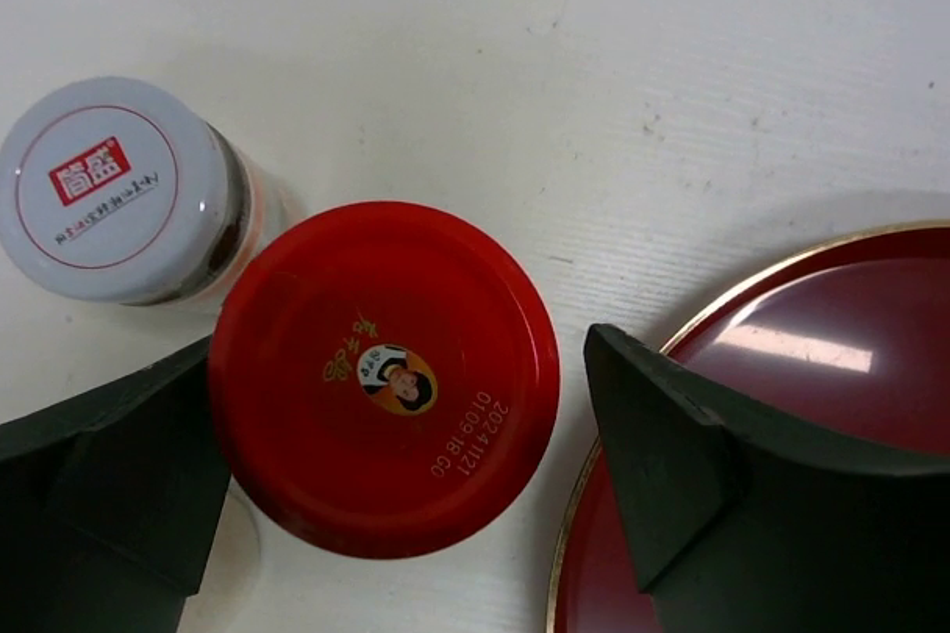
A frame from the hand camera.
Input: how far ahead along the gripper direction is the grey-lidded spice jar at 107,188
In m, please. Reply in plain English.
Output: The approach depth from the fingertips to the grey-lidded spice jar at 107,188 is about 0.036 m.
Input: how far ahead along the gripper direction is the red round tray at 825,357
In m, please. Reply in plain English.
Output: The approach depth from the fingertips to the red round tray at 825,357 is about 0.041 m.
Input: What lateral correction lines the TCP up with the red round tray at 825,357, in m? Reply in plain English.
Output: The sideways correction needed to align the end effector with the red round tray at 825,357 is 0.155 m to the right.
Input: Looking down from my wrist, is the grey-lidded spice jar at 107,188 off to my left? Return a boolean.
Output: True
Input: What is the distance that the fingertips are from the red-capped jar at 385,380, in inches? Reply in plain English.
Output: From the fingertips, the distance to the red-capped jar at 385,380 comes to 1.5 in.
